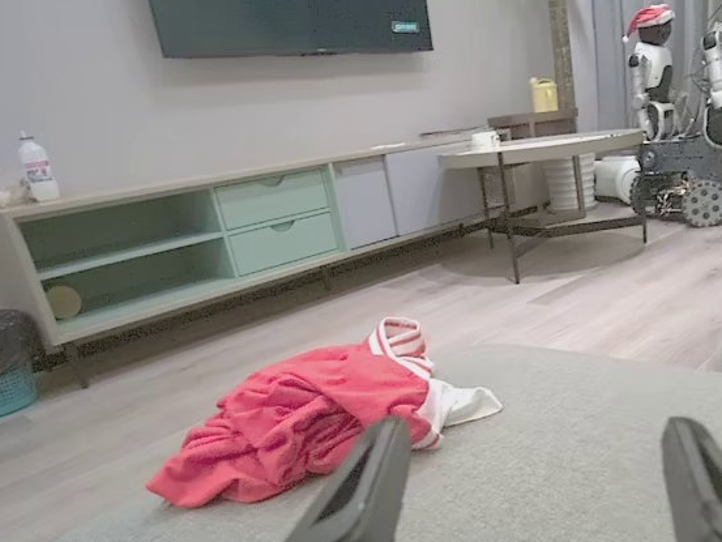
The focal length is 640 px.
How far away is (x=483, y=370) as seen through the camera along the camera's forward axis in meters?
0.574

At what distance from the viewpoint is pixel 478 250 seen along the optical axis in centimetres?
294.0

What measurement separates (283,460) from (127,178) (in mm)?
2167

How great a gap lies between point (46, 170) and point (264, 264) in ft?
2.097

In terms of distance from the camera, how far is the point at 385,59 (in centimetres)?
304.2

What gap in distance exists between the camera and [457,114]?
333.1cm

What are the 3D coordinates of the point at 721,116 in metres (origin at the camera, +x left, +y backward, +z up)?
(-1.567, -2.698, 0.707)

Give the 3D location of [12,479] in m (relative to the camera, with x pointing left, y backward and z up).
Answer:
(0.722, -1.500, -0.446)

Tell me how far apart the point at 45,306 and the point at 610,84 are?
11.172ft

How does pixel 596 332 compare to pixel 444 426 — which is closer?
pixel 444 426

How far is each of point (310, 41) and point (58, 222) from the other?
3.718 feet

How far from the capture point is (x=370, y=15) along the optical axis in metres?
2.889

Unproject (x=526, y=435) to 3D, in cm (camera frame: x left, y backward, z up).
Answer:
(-11.0, -42.0, -11.1)

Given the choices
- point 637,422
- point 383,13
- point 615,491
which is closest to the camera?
point 615,491

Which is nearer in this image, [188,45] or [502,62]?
[188,45]

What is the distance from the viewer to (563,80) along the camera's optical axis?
3.421 metres

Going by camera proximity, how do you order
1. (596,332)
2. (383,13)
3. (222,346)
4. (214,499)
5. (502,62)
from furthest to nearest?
(502,62) → (383,13) → (222,346) → (596,332) → (214,499)

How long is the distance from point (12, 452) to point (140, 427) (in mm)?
286

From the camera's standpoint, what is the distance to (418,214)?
8.952 ft

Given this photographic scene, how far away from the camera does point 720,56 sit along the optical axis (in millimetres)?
2607

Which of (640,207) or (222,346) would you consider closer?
(222,346)

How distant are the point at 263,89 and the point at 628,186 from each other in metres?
1.890

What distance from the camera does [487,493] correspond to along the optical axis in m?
0.362
